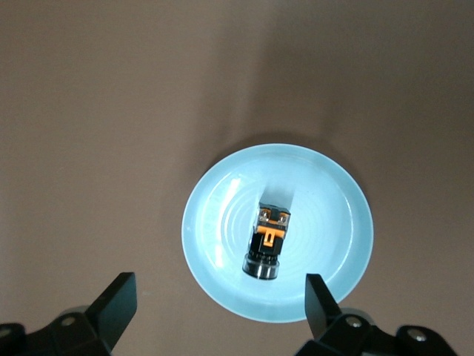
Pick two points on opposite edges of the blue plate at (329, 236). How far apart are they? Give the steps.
Real size ≈ 18.3 cm
Edges: (193, 274), (360, 189)
Size in pixels = √((360 − 193)² + (274 − 189)²) = 187 px
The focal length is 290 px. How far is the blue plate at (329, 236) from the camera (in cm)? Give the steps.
Depth = focal length × real size / size in pixels = 290 × 18.3 / 187 = 28.4 cm
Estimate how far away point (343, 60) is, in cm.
25.7
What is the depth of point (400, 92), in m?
0.258
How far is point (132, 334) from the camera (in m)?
0.336
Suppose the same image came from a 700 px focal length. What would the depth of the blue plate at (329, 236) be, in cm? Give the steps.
Depth = focal length × real size / size in pixels = 700 × 18.3 / 187 = 68.5 cm
